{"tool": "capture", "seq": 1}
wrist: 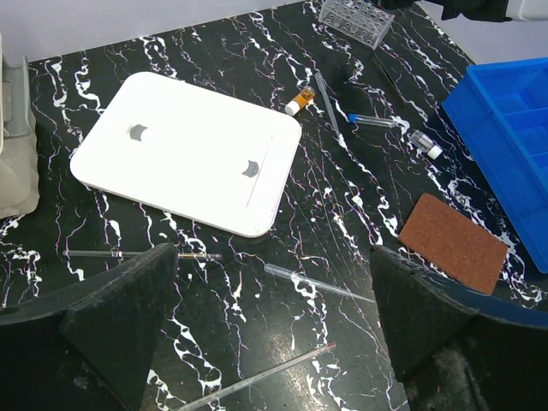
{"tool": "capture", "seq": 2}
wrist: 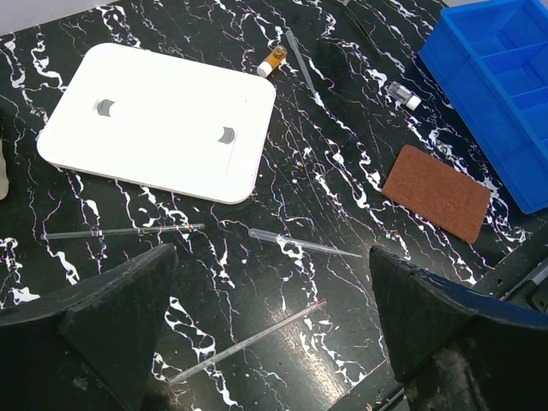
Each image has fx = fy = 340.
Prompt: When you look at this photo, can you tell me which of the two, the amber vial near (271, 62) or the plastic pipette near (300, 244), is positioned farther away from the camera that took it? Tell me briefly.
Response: I'd go with the amber vial.

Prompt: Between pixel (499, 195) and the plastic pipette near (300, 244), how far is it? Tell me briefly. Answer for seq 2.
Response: I get 33.1 centimeters.

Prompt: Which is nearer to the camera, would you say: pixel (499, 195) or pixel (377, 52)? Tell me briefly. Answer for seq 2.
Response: Pixel (499, 195) is closer.

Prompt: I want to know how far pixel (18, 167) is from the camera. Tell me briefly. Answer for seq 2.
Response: The camera is 44.1 centimeters from pixel (18, 167).

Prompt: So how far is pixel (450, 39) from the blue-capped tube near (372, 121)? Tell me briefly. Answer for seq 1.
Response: About 32.9 centimeters.

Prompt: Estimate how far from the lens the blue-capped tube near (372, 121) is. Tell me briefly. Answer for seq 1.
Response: Estimated at 58.2 centimeters.

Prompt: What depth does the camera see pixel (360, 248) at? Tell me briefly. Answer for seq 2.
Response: Pixel (360, 248) sits about 45.4 centimeters away.

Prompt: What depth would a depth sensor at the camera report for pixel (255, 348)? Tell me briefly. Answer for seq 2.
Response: Maybe 39.2 centimeters.

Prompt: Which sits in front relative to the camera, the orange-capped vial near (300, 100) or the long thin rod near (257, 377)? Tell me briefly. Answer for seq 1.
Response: That's the long thin rod.

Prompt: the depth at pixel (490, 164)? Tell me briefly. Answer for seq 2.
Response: Looks like 53.3 centimeters.

